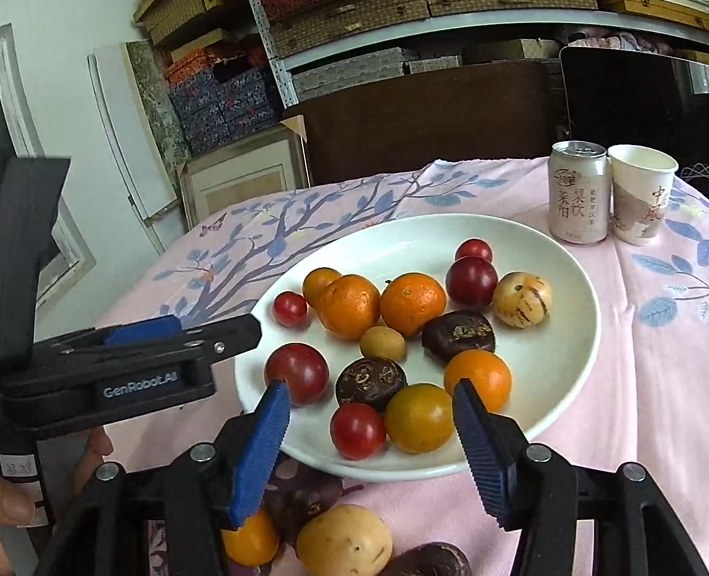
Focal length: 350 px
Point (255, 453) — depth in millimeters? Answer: roughly 82 mm
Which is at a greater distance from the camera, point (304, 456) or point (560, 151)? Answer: point (560, 151)
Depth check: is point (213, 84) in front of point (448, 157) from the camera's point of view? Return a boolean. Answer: false
